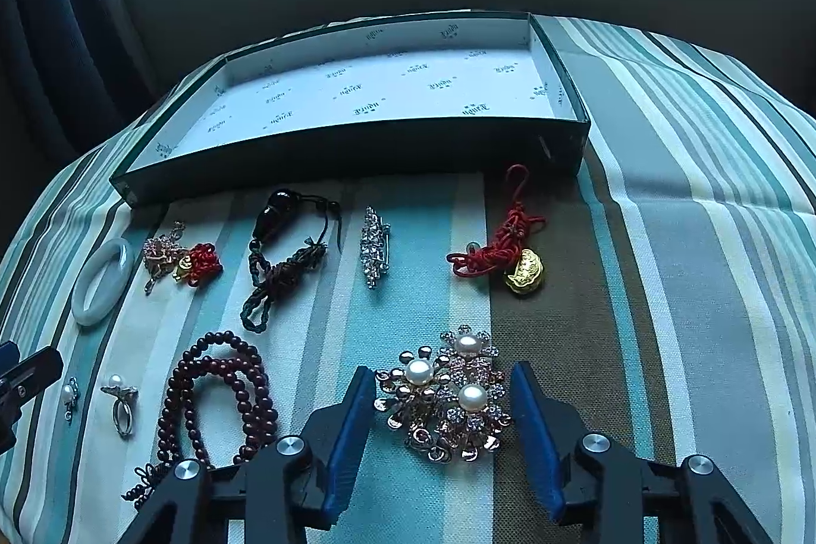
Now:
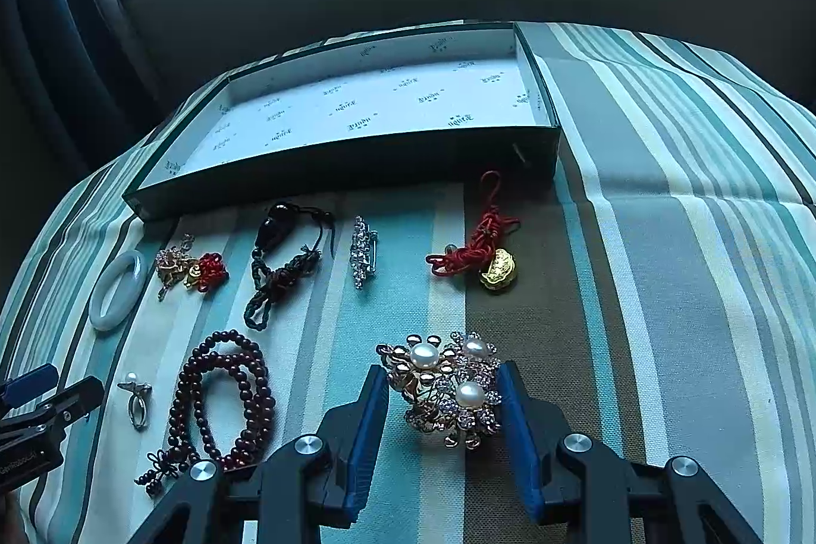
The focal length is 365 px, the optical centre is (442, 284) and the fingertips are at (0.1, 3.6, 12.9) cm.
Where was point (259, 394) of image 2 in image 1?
[260, 405]
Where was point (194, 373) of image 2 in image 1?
[185, 379]
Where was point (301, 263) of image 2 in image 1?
[305, 257]
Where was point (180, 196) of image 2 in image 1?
[170, 180]
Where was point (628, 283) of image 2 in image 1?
[657, 289]
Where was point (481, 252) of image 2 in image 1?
[507, 253]
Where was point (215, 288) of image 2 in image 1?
[208, 283]
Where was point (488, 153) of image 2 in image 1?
[508, 145]
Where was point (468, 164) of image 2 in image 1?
[486, 157]
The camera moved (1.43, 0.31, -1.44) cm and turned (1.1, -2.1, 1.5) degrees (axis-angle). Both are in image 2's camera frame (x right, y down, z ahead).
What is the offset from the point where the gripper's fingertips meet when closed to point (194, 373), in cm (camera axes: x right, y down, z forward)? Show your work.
In image 1: (185, 379)
Lens distortion: too large to triangulate
Depth by eye ≈ 13.9 cm
Right of the camera ≈ -11.7 cm
Down from the camera ≈ 4.2 cm
From the fingertips = (right, down, depth) − fingertips = (-11.7, 4.2, 13.9) − (0.1, 3.6, 12.9) = (-11.8, 0.6, 1.0) cm
Between the fingers? no
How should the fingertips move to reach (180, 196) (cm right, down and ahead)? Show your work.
In image 1: (170, 180)
Lens distortion: too large to triangulate
Depth by eye ≈ 20.9 cm
Right of the camera ≈ -19.1 cm
Down from the camera ≈ -6.4 cm
From the fingertips = (right, down, depth) − fingertips = (-19.1, -6.4, 20.9) − (0.1, 3.6, 12.9) = (-19.2, -10.0, 8.0) cm
Between the fingers? no
